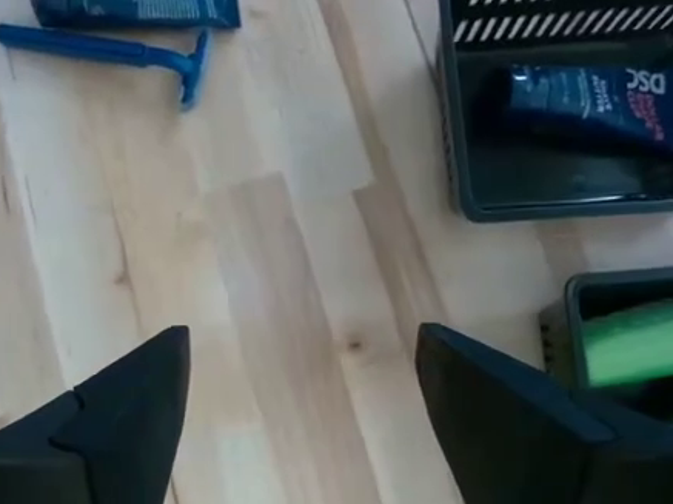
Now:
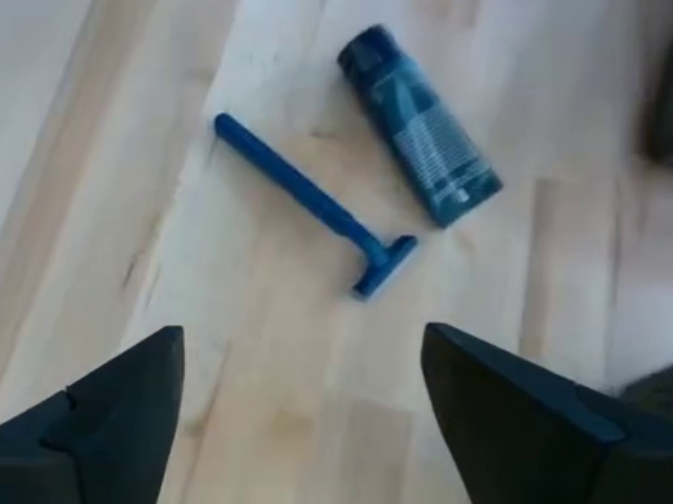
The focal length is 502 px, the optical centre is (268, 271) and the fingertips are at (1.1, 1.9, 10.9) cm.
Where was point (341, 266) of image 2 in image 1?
[164, 90]
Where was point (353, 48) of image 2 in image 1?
out of view
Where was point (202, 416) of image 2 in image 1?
[122, 268]
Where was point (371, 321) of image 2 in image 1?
[209, 119]
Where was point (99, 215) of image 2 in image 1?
out of view
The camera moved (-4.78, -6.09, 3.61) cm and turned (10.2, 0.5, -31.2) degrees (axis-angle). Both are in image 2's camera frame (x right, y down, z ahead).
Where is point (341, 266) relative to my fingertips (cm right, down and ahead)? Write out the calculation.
Same point in image 1: (164, 90)
Lens distortion: small
With the camera's turn undone = (164, 90) rotated by (-10.2, -0.5, 31.2) degrees = (246, 155)
Parallax in y = 155 - 266 = -111 px
Pixels from centre = 155 - 271 = -116 px
Depth = (focal length × move down - pixels from centre × move ahead) / parallax = (502 × (-6.09) - (-116) × 3.61) / (-111) = (-3057.18 - (-418.76)) / (-111) = -2638.42 / (-111) = 23.8 cm
Right of the camera = (x - centre x) × depth / focal length = (341 - 268) × 23.8 / 502 = 3.5 cm
Down from the camera = (y - centre y) × depth / focal length = (266 - 271) × 23.8 / 502 = -0.2 cm
Offset = (right, down, depth) - fingertips = (3.5, -0.2, 23.8) - (1.1, 1.9, 10.9) = (2.4, -2.1, 12.9) cm
If I closed now, would that point be between the fingertips? no
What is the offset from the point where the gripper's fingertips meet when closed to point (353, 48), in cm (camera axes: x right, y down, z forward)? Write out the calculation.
Same point in image 1: out of view, so can't triangulate
Depth by eye ≈ 24.4 cm
Right of the camera = (x - centre x) × depth / focal length = (353 - 268) × 24.4 / 502 = 4.1 cm
Down from the camera = (y - centre y) × depth / focal length = (48 - 271) × 24.4 / 502 = -10.8 cm
Offset = (right, down, depth) - fingertips = (4.1, -10.8, 24.4) - (1.1, 1.9, 10.9) = (3.0, -12.7, 13.5) cm
If I closed now, would that point be between the fingertips? no
